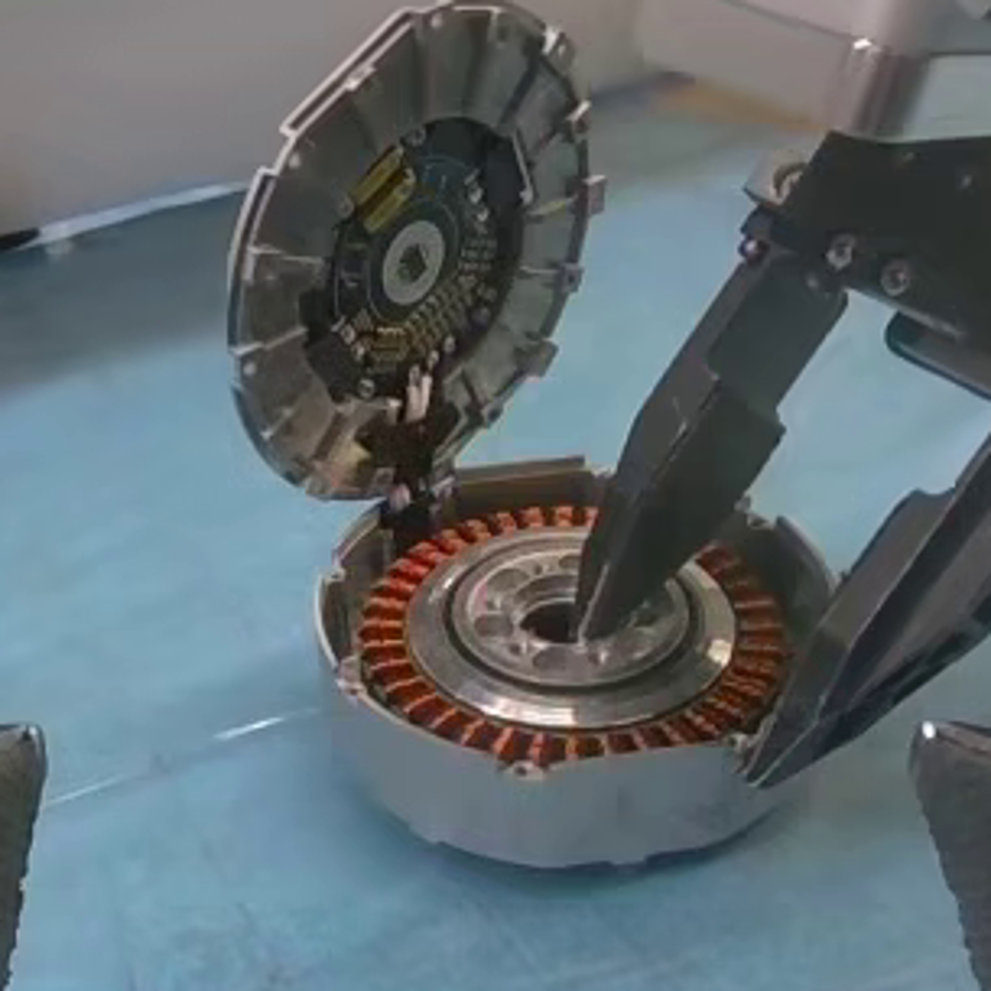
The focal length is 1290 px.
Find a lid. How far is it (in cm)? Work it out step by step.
Pixel: (407, 245)
Edge pixels: (326, 496), (492, 0)
Span in the image = √((492 - 326)² + (496 - 0)²) = 523 px
Physical span ≈ 8.7 cm
Depth = focal length × physical span / span in the image = 1290 × 8.7 / 523 = 21.5 cm
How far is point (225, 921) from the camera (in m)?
0.225
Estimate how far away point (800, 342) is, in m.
0.212
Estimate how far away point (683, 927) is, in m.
0.204
